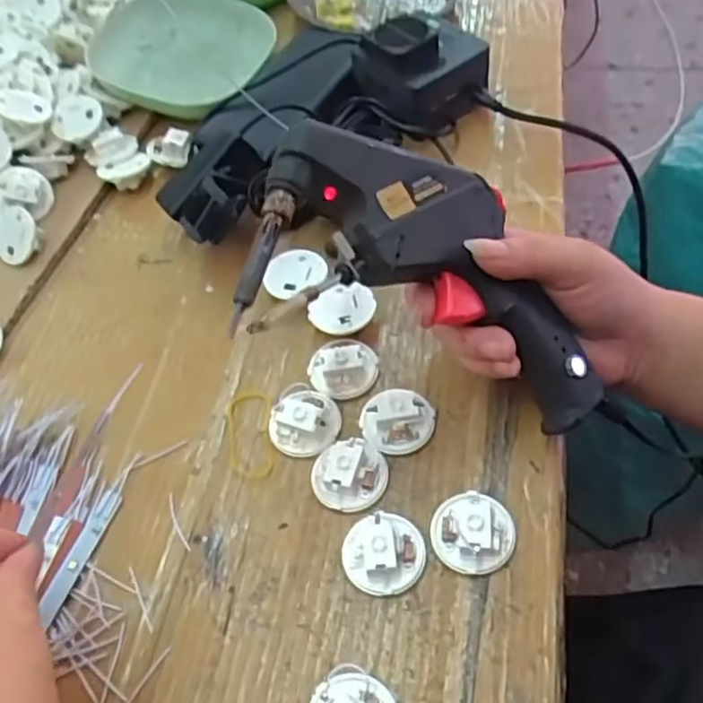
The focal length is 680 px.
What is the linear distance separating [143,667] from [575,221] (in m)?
1.42

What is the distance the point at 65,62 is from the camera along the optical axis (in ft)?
1.90

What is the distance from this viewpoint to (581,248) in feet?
1.06

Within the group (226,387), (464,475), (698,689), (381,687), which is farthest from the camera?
(226,387)

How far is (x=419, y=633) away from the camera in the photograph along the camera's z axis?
0.30m

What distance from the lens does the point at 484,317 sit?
320 millimetres

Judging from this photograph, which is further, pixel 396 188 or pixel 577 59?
pixel 577 59

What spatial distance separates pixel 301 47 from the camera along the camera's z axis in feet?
1.71

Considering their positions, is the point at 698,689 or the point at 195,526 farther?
the point at 195,526

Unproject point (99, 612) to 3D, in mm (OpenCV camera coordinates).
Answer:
(-120, 125, 326)

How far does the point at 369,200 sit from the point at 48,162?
1.028 feet

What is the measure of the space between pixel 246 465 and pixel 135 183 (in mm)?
249

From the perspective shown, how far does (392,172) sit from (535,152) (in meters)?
0.21

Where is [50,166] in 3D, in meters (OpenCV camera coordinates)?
(-0.220, -0.135, 0.498)

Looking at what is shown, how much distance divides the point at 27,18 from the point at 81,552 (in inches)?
19.25

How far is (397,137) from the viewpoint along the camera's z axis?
0.48m

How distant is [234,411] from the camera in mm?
382

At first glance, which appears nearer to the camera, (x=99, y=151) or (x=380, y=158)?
(x=380, y=158)

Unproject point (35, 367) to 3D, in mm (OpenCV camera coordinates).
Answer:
(-196, 10, 423)

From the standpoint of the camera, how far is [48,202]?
1.592 ft

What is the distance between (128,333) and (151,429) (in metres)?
0.08

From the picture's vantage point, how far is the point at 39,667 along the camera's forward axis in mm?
229

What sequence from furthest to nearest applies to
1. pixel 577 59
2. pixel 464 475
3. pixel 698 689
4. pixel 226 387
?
pixel 577 59
pixel 226 387
pixel 464 475
pixel 698 689
